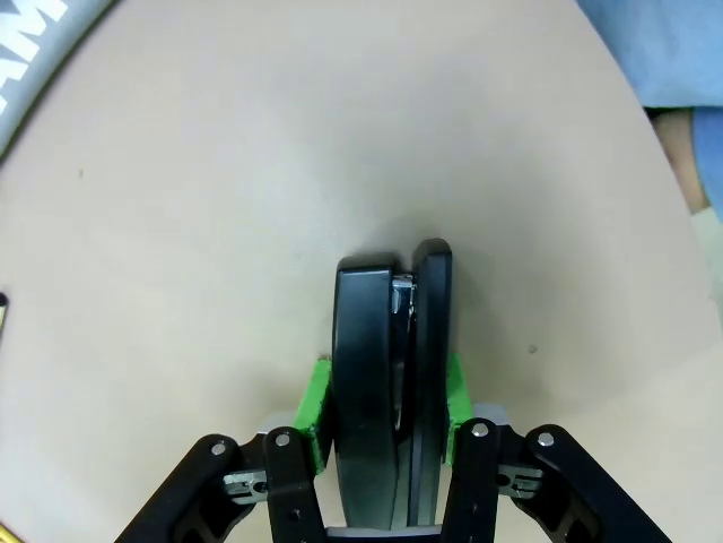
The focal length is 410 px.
the black stapler @ (366, 329) depth (from camera):
12.3 centimetres
depth reading for pixel (485, 196):
13.8 centimetres
distance from camera to pixel (199, 270):
14.6 centimetres
lens-to-pixel (27, 259) distance:
14.8 centimetres
d(the black stapler @ (366, 329), pixel (485, 196)):
6.3 centimetres
true distance pixel (706, 309) to pixel (246, 120):
21.4 centimetres
d(pixel (199, 270), pixel (25, 329)):
11.1 centimetres
